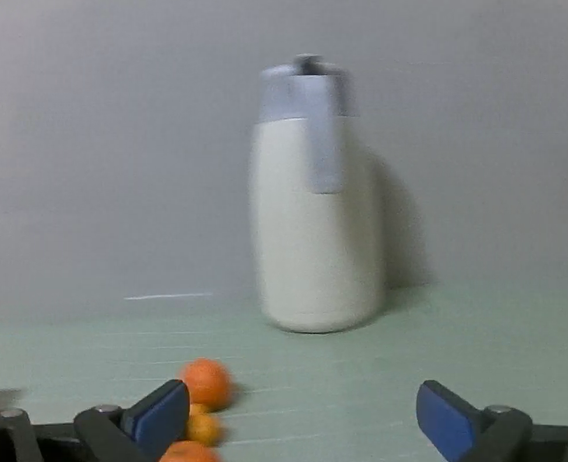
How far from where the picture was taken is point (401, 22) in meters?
0.517

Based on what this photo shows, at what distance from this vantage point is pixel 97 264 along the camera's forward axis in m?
0.558

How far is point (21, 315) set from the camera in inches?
22.38

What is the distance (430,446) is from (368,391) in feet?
0.269

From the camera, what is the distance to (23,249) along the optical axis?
557mm

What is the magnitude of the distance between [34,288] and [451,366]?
562mm

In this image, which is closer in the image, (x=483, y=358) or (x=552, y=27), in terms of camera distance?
(x=483, y=358)

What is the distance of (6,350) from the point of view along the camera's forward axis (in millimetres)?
448

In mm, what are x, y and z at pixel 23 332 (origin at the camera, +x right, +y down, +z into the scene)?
(-362, 128, 509)

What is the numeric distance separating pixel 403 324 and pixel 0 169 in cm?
59.0

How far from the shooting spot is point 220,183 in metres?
0.545

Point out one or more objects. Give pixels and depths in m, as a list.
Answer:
- grey lid (283, 97): 0.412 m
- grey wall (82, 150): 0.540 m

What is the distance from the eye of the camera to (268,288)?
0.455 m

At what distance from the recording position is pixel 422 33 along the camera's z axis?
518 millimetres

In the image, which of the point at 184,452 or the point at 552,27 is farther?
the point at 552,27

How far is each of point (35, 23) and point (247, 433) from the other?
0.619m

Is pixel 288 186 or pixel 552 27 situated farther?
pixel 552 27

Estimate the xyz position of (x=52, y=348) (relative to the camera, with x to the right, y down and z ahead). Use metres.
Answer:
(-0.274, 0.130, 0.444)
